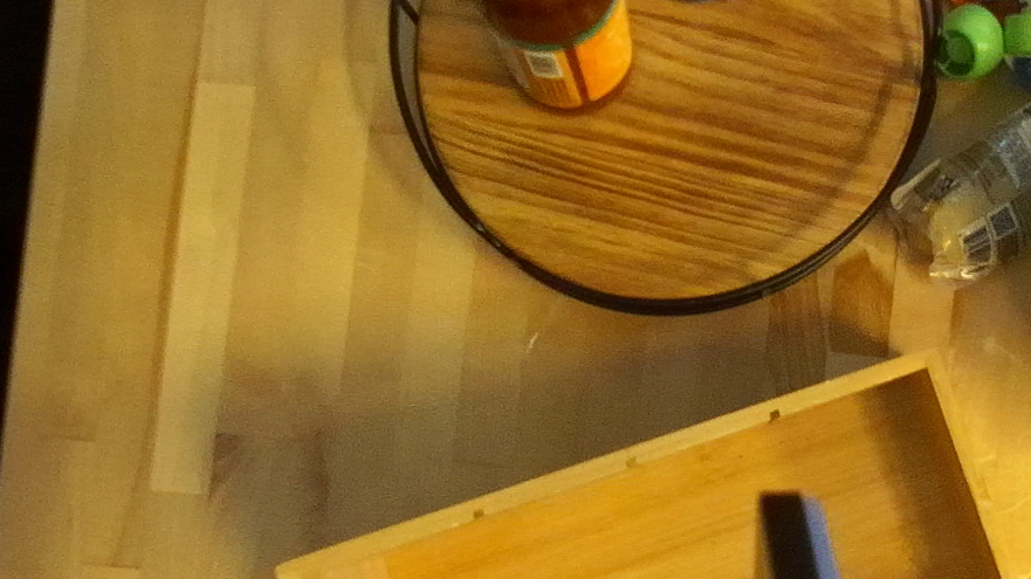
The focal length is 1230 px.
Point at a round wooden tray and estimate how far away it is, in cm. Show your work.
Location: (681, 195)
Endpoints: (439, 179), (927, 7)
Apparent size = √((927 − 439)² + (179 − 7)²) = 517 px
Physical size ≈ 23.2 cm
Distance = focal length × physical size ÷ apparent size = 1230 × 23.2 ÷ 517 = 55.2 cm
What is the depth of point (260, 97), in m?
0.581
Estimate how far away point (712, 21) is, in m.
0.552
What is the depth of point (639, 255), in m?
0.552
